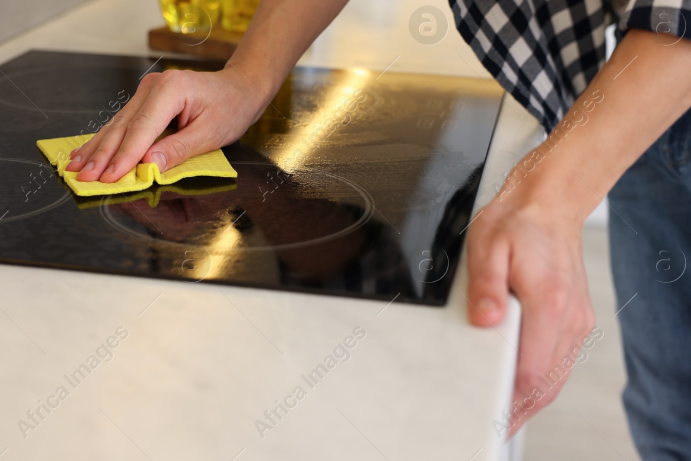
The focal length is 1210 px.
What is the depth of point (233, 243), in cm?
85.5
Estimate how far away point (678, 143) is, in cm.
114.0
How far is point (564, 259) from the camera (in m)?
0.818
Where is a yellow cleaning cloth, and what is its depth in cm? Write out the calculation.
Location: (136, 174)
Edges: (47, 158), (236, 174)
Size in the image = √((236 - 47)² + (174 - 158)²) = 190 px
Actual size ≈ 15.1 cm
Depth = focal length × actual size / size in the image = 1210 × 15.1 / 190 = 96.2 cm
